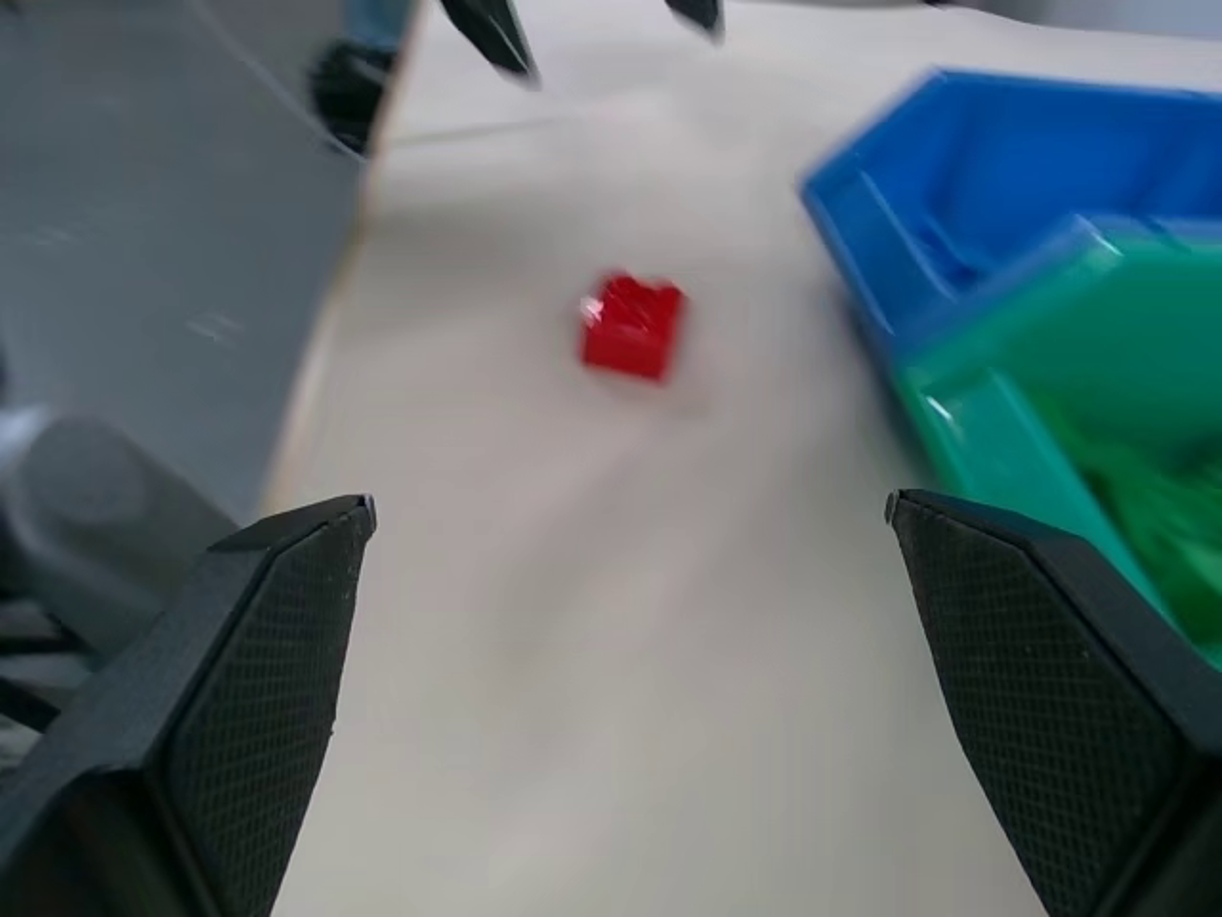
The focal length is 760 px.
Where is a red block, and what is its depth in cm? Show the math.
Pixel: (631, 316)
Endpoints: (582, 314), (677, 334)
Span in the image = √((677 - 582)² + (334 - 314)²) = 97 px
Real span ≈ 3.4 cm
Distance = focal length × real span / span in the image = 760 × 3.4 / 97 = 26.6 cm
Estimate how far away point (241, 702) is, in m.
0.063
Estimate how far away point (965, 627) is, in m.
0.083
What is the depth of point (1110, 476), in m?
0.225
